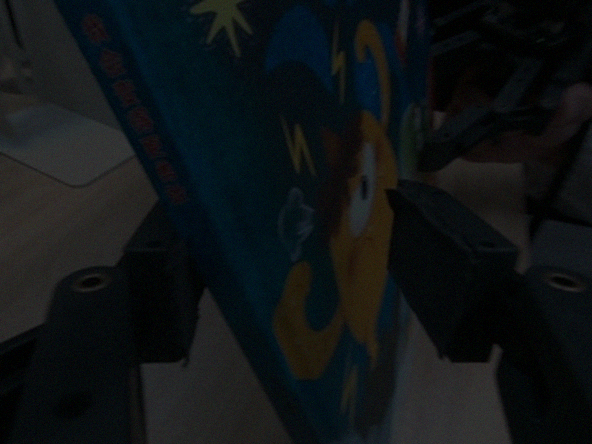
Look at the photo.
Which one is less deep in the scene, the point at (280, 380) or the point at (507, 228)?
the point at (280, 380)
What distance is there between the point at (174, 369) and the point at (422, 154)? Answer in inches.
around 6.7 inches
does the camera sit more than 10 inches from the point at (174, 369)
no
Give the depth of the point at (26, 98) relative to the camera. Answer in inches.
around 15.4 inches
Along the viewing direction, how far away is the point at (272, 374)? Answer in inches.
around 3.5 inches
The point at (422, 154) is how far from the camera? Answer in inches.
around 8.4 inches
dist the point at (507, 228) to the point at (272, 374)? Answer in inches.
around 12.5 inches
